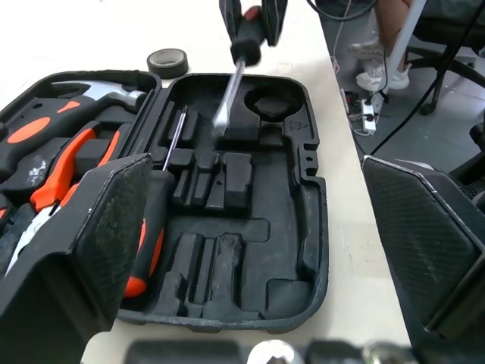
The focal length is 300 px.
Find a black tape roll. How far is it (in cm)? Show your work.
Location: (169, 64)
Opposite edges: (147, 63), (187, 63)
Apparent size = 187 - 147 = 40 px
Physical size ≈ 4.8 cm
Distance = focal length · physical size / apparent size = 300 · 4.8 / 40 = 36.0 cm
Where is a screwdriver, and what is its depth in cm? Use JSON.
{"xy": [162, 180], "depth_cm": 22.0}
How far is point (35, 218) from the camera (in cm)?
20.4
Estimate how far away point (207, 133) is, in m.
0.283
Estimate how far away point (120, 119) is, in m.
0.279
